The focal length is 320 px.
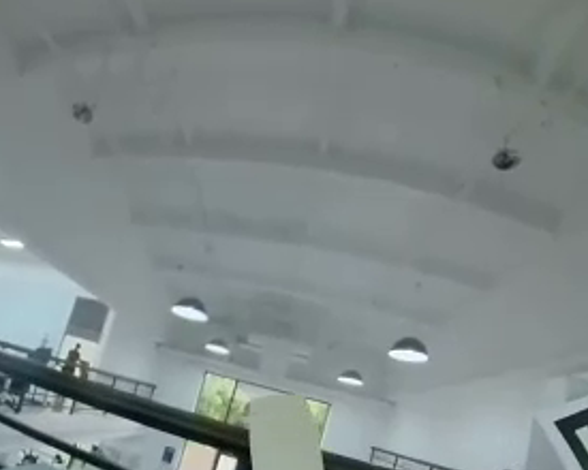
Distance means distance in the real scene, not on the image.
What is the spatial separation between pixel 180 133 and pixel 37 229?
203.5 cm

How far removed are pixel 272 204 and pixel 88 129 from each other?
245.1cm

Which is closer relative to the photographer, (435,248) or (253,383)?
(435,248)

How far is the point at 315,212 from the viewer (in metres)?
4.39

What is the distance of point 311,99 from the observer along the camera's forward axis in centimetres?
311.1

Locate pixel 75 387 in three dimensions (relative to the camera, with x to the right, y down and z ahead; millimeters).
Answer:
(-637, 438, 735)

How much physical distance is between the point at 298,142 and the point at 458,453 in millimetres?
5691

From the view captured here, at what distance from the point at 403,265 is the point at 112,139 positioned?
4.15 metres

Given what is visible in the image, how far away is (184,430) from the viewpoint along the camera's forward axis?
2.398 feet

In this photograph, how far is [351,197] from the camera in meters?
4.07

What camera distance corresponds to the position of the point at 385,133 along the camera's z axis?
3325mm

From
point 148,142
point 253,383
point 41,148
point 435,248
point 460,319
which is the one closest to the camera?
point 41,148

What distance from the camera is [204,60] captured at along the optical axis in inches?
110.02

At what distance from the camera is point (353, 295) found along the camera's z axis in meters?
5.56

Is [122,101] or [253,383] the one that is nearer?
[122,101]

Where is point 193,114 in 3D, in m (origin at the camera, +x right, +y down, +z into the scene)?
(-0.944, -1.284, 3.333)

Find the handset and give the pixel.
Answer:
[285,460]

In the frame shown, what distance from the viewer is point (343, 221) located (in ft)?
14.51
